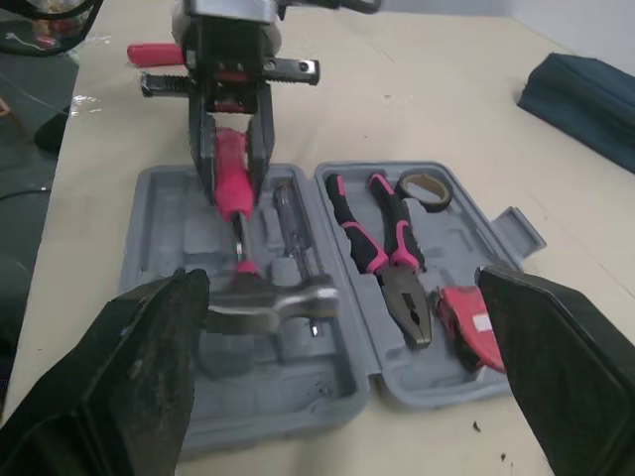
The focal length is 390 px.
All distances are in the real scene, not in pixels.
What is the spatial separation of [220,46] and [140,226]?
11.6 cm

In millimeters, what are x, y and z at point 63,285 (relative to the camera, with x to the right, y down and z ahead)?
(-146, 26, 226)

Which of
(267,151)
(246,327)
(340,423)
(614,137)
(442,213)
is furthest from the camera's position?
(614,137)

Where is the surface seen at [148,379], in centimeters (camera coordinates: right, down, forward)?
(-2.7, 2.2, 6.3)

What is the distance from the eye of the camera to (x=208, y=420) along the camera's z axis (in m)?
0.17

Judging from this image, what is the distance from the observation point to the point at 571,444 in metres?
0.07

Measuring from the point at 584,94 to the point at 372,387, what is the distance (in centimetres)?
44.0

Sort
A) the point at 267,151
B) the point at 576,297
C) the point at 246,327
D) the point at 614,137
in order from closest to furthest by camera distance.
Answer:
the point at 576,297 → the point at 246,327 → the point at 267,151 → the point at 614,137

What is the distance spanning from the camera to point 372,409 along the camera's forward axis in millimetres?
197

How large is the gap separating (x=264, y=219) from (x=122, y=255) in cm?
9.3

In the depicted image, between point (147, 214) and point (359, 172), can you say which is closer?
point (147, 214)

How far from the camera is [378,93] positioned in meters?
0.47

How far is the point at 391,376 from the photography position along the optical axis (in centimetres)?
19.7

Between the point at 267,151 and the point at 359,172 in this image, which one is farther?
the point at 359,172

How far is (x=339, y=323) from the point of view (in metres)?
0.21

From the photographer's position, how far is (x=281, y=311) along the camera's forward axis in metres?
0.16

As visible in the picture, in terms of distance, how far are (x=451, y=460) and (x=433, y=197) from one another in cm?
19.4

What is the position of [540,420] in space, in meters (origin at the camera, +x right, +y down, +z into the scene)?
(0.044, 0.035, 0.075)

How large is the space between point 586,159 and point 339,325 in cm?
38.1

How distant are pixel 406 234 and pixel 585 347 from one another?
0.682 feet

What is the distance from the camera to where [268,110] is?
0.778 feet

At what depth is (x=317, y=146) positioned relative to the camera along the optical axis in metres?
0.36
